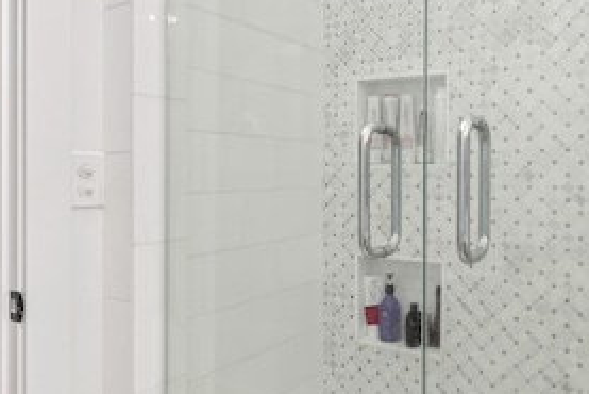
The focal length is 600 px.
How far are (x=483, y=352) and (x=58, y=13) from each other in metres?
1.29

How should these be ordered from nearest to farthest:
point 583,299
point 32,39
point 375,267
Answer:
1. point 32,39
2. point 583,299
3. point 375,267

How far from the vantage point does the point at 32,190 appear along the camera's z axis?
46.2 inches

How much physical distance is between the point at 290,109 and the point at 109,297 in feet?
1.91

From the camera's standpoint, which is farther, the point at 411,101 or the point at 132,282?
the point at 411,101

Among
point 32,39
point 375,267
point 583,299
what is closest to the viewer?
point 32,39

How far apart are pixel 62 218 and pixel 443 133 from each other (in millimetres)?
917

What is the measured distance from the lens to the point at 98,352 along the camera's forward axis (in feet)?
4.39

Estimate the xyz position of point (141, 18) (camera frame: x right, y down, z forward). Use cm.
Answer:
(-31, -37, 123)

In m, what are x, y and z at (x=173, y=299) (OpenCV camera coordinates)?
(-0.25, 0.21, 1.35)

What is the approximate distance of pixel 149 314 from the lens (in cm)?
131

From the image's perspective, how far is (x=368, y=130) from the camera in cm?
146

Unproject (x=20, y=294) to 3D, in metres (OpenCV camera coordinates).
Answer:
(-0.50, 0.17, 1.18)

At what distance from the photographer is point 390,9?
161 cm

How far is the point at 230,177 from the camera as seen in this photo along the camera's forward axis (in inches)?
54.6

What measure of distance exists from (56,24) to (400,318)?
3.81ft

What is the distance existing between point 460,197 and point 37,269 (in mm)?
954

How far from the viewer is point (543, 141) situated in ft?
4.62

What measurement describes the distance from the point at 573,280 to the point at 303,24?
0.92 m

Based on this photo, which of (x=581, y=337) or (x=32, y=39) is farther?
(x=581, y=337)

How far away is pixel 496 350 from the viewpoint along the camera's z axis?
1562mm

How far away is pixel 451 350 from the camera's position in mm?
1632

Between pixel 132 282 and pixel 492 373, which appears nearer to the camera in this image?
pixel 132 282
